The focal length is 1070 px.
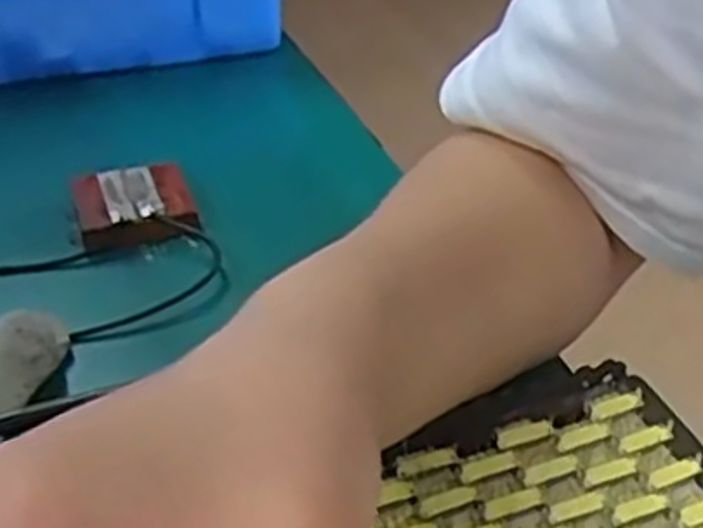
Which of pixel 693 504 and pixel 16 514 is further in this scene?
pixel 693 504

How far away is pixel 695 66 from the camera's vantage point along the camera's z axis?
1.000 ft

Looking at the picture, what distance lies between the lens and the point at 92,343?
415 mm

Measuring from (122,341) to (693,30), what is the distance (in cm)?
23.9

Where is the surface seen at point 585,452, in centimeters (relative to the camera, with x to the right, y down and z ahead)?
(7.4, 5.9, 32.8)

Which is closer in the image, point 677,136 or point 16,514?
point 16,514

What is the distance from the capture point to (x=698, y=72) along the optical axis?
305 mm

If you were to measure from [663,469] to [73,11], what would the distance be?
411mm

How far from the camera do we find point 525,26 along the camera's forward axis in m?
0.36

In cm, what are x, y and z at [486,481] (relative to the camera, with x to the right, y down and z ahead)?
(4.1, 6.6, 32.0)

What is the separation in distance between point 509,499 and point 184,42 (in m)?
0.39

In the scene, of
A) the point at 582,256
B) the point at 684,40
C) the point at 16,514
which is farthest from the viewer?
the point at 582,256

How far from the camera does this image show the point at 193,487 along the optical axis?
18.5 cm

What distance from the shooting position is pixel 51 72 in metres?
0.61

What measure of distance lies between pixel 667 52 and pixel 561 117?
0.158 feet

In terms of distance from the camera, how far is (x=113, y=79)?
62.6 cm

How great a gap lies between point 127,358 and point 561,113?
0.19 m

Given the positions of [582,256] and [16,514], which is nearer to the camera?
[16,514]

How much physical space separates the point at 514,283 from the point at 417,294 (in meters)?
0.07

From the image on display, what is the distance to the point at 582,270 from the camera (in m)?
0.37

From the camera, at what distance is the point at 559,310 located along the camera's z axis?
0.36 meters

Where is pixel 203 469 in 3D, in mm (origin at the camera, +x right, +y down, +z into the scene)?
(-25, 36, 188)

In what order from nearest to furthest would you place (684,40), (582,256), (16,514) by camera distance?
(16,514) → (684,40) → (582,256)
